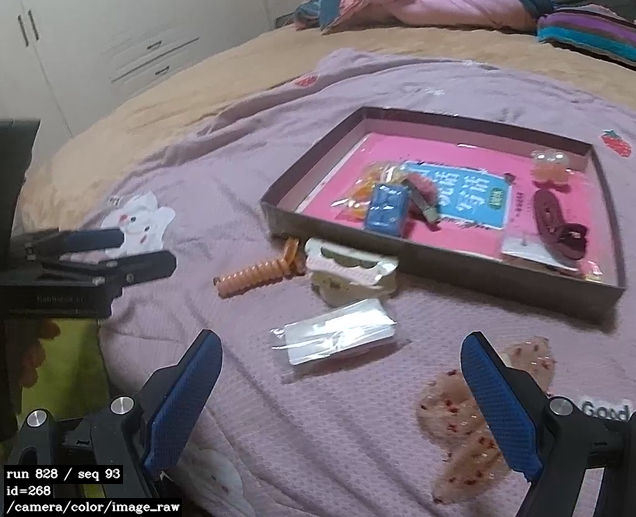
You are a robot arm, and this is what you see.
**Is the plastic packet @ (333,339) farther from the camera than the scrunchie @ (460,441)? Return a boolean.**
true

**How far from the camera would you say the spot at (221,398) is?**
21.4 cm

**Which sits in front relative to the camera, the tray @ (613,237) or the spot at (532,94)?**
the tray @ (613,237)

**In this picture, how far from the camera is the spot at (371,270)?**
24.2 cm

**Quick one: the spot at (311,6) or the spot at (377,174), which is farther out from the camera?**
the spot at (311,6)

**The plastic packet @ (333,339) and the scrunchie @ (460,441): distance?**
10.3 cm

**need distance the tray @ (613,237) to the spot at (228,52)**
154.7 cm

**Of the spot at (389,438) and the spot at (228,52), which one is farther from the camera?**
the spot at (228,52)

